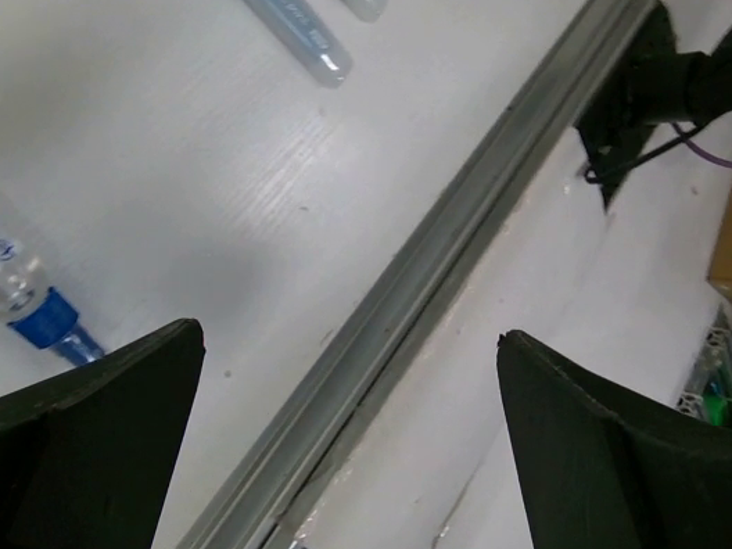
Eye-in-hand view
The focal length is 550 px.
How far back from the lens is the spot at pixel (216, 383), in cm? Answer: 30.3 cm
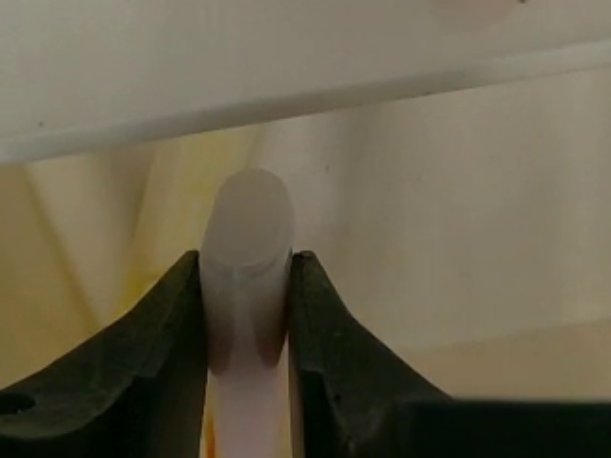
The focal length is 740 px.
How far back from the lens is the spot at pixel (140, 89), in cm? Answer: 10.9 cm
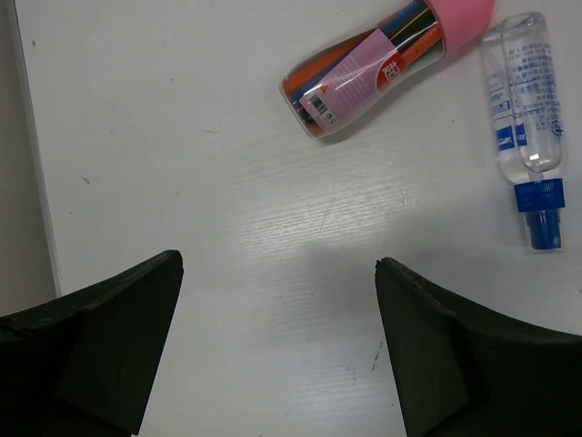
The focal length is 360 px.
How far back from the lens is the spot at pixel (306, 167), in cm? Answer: 25.1 cm
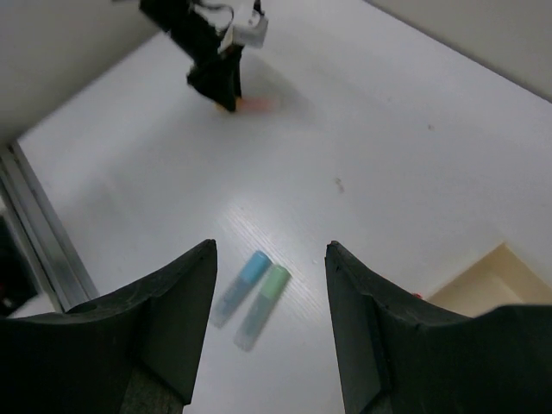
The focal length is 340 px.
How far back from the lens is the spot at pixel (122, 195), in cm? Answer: 58.2 cm
